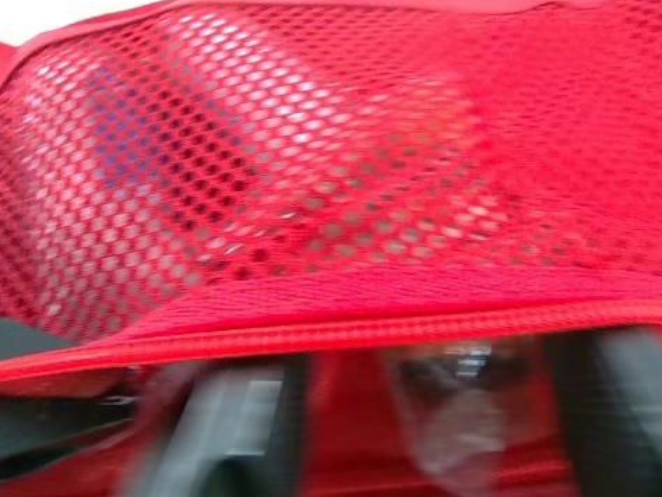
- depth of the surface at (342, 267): 11.3 centimeters
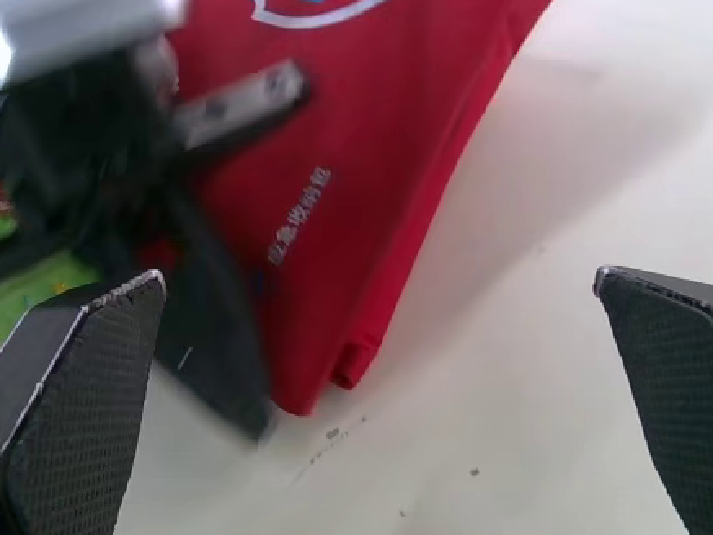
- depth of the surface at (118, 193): 16.1 centimeters
